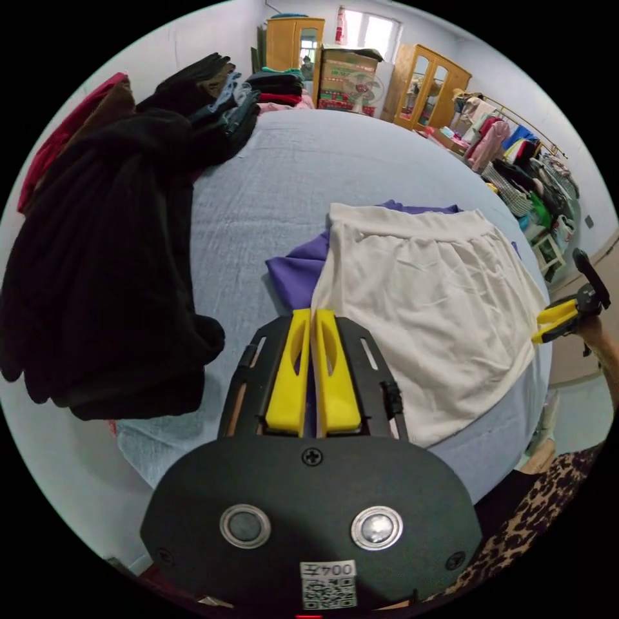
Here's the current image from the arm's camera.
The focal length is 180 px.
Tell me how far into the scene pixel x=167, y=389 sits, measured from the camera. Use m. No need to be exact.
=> Roughly 0.11 m from the viewpoint.
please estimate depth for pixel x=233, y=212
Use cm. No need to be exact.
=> Depth: 23 cm.
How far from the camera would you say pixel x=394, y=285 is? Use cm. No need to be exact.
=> It's about 19 cm away.
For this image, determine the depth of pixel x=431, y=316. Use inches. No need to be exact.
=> 7 in.
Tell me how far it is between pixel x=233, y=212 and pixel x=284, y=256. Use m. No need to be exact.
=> It comes to 0.12 m.
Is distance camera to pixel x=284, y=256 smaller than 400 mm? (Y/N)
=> Y
